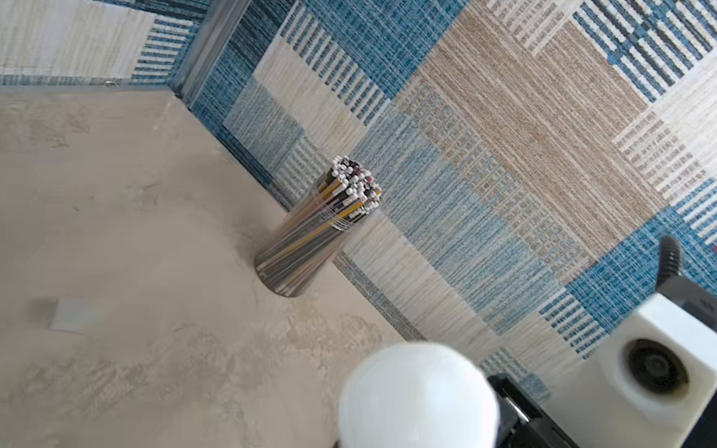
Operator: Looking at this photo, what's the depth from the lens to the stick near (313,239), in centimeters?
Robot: 54.6 centimeters
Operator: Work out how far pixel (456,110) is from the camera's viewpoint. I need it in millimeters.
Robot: 629 millimeters
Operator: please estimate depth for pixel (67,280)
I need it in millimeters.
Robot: 433 millimeters
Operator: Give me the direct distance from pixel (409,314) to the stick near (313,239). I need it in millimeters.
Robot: 301 millimeters
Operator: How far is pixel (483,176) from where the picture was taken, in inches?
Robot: 25.2 inches
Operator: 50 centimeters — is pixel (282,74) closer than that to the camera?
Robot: No
